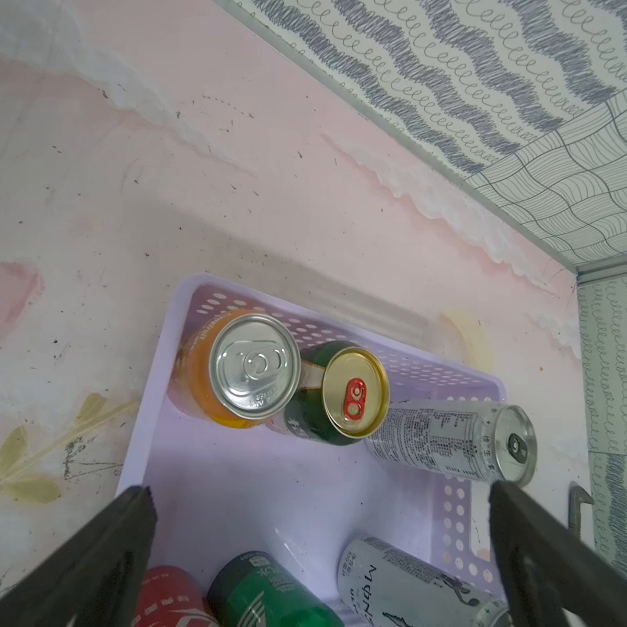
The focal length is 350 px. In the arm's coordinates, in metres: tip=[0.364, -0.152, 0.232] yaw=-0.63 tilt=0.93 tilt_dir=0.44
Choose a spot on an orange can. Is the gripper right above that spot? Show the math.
Orange can: at (234, 380)
Where the gripper would land: (170, 455)
Offset right in the picture ≈ 0.007 m
Offset up in the picture ≈ 0.041 m
Picture right, in the arm's axes = (cos(yaw), sin(yaw)) = (cos(-0.63), sin(-0.63)) = (0.808, -0.589)
Picture up, in the arm's axes = (-sin(yaw), cos(yaw)) = (0.589, 0.808)
Move = offset right × picture right + offset up × picture up = 0.007 × (0.808, -0.589) + 0.041 × (0.589, 0.808) = (0.030, 0.029) m
Goal = tip + move = (0.364, -0.152) + (0.030, 0.029) = (0.394, -0.123) m
Distance to move = √(0.030² + 0.029²) = 0.042 m
Lined up (within 0.02 m)? 0.042 ≥ 0.02, so no
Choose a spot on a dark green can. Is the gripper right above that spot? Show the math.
Dark green can: at (335, 410)
Where the gripper would land: (170, 455)
Offset right in the picture ≈ 0.074 m
Offset up in the picture ≈ 0.028 m
Picture right, in the arm's axes = (cos(yaw), sin(yaw)) = (cos(-0.63), sin(-0.63)) = (0.808, -0.589)
Picture up, in the arm's axes = (-sin(yaw), cos(yaw)) = (0.589, 0.808)
Move = offset right × picture right + offset up × picture up = 0.074 × (0.808, -0.589) + 0.028 × (0.589, 0.808) = (0.076, -0.021) m
Goal = tip + move = (0.364, -0.152) + (0.076, -0.021) = (0.440, -0.173) m
Distance to move = √(0.076² + (-0.021)²) = 0.079 m
Lined up (within 0.02 m)? 0.079 ≥ 0.02, so no
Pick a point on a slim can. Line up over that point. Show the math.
Slim can: at (468, 438)
Where the gripper would land: (170, 455)
Offset right in the picture ≈ 0.185 m
Offset up in the picture ≈ 0.010 m
Picture right, in the arm's axes = (cos(yaw), sin(yaw)) = (cos(-0.63), sin(-0.63)) = (0.808, -0.589)
Picture up, in the arm's axes = (-sin(yaw), cos(yaw)) = (0.589, 0.808)
Move = offset right × picture right + offset up × picture up = 0.185 × (0.808, -0.589) + 0.010 × (0.589, 0.808) = (0.155, -0.101) m
Goal = tip + move = (0.364, -0.152) + (0.155, -0.101) = (0.519, -0.253) m
Distance to move = √(0.155² + (-0.101)²) = 0.185 m
Lined up before moving (within 0.02 m)? 0.185 ≥ 0.02, so no
